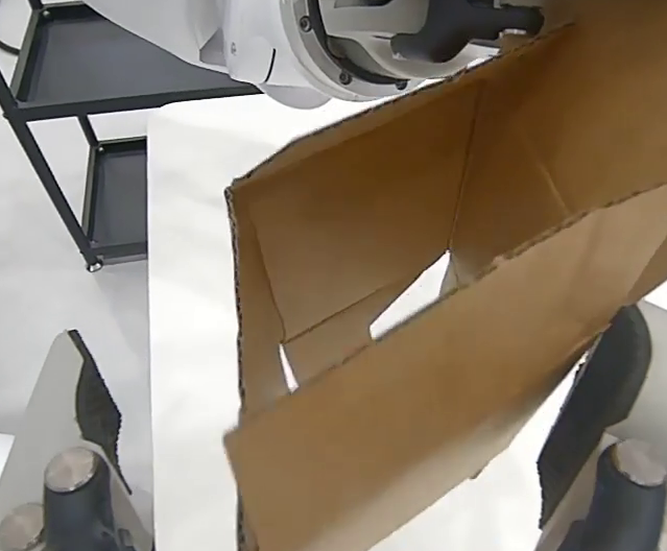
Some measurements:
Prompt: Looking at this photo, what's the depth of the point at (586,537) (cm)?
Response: ~7 centimetres

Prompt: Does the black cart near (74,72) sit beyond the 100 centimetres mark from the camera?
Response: Nope

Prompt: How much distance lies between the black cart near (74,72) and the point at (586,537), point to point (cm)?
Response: ~93 centimetres

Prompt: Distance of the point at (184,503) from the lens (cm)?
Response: ~29 centimetres

